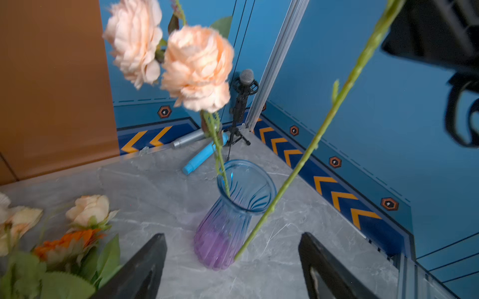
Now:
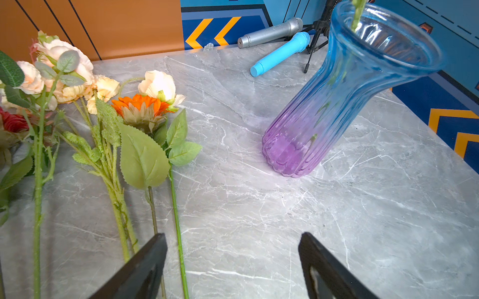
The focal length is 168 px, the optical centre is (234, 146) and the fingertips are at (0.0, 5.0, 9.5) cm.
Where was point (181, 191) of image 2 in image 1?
out of view
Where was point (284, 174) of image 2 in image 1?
[214, 268]
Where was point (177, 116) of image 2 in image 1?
[109, 242]
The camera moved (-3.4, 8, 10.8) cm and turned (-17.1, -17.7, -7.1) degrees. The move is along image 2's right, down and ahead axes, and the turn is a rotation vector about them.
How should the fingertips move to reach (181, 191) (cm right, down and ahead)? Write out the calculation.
In image 1: out of view, so can't triangulate
Depth ≈ 27.2 cm
Right of the camera ≈ -8.7 cm
Down from the camera ≈ 6.7 cm
Offset = (right, down, depth) - fingertips = (-8.7, 6.7, 27.2) - (0.0, 5.0, 9.5) = (-8.7, 1.7, 17.7) cm
Would the fingertips close on that exact spot? no
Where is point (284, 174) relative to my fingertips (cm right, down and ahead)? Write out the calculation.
In image 1: (214, 268)
Lens distortion: small, but non-square pixels can throw off triangulation
Depth ≈ 29.5 cm
Right of the camera ≈ 8.7 cm
Down from the camera ≈ 4.5 cm
Offset = (right, down, depth) - fingertips = (8.7, 4.5, 29.5) - (0.0, 5.0, 9.5) = (8.7, -0.5, 20.0) cm
Would the fingertips close on that exact spot? no
